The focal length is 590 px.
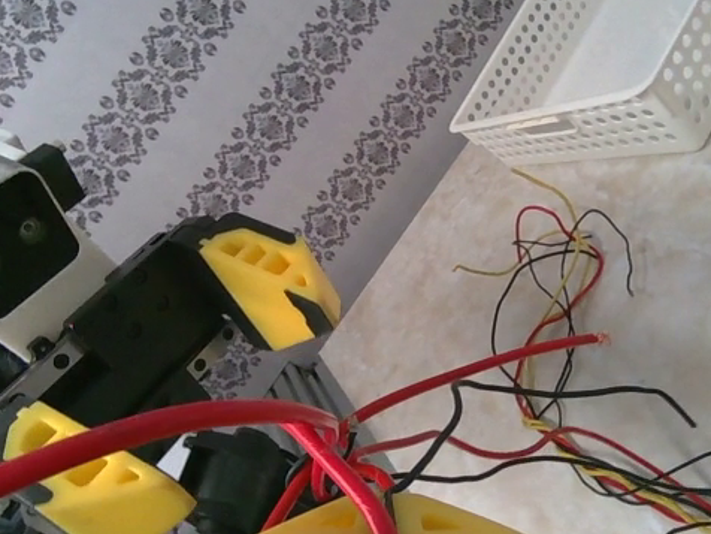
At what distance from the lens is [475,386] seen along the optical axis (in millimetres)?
481

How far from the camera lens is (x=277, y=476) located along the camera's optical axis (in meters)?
0.479

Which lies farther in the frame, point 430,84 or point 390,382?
point 430,84

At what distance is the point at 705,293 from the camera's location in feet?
1.176

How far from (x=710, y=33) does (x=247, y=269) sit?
0.382m

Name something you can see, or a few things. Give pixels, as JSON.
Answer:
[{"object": "red cable", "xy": [179, 415]}]

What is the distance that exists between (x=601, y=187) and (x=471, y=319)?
6.39 inches

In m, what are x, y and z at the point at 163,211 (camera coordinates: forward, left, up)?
(0.732, 0.232, 0.066)

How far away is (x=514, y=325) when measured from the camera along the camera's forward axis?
1.603 feet

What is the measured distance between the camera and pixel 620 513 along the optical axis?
0.322 m

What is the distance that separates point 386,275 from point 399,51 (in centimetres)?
29.2

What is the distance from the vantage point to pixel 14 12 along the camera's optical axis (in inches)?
25.30

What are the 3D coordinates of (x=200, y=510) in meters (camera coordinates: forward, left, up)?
(0.449, 0.119, -0.188)

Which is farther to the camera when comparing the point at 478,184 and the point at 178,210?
the point at 178,210

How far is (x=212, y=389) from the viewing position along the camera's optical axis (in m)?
0.802

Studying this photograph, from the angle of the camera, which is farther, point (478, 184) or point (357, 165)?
point (357, 165)

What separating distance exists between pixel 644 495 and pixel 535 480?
0.082 metres

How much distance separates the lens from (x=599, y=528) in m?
0.327
